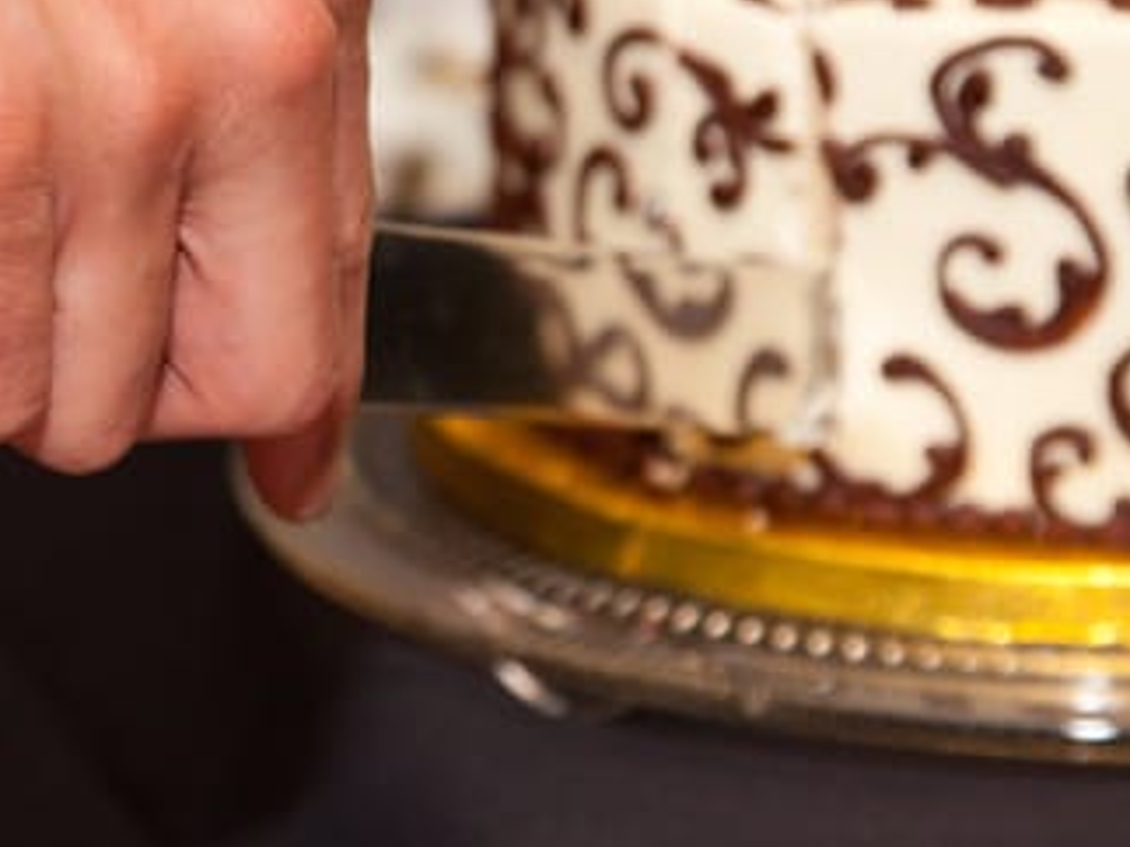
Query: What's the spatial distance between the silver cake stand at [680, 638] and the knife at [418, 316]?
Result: 3in.
